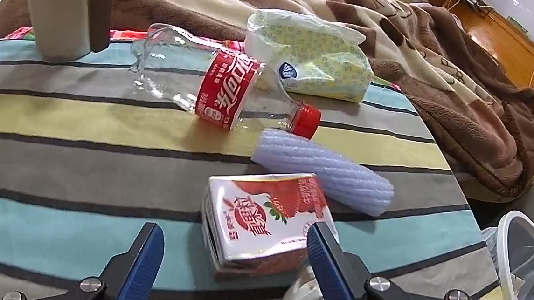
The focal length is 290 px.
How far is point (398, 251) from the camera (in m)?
0.194
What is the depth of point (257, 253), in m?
0.134
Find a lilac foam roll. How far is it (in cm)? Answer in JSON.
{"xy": [325, 171], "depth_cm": 19.5}
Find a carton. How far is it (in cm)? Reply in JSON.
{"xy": [264, 221], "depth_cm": 14.8}
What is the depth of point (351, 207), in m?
0.206
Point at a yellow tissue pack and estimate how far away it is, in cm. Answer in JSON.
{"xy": [315, 59], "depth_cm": 27.9}
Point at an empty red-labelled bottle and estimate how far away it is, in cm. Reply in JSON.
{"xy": [221, 92], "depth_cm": 19.6}
